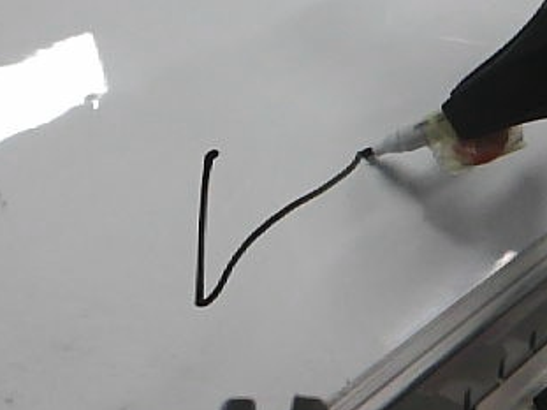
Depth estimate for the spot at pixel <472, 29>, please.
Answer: 549 mm
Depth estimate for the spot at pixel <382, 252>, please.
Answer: 447 mm
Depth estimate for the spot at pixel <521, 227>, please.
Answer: 492 mm
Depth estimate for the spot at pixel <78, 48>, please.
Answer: 424 mm
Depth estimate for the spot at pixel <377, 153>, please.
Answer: 473 mm
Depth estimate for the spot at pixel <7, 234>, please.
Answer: 371 mm
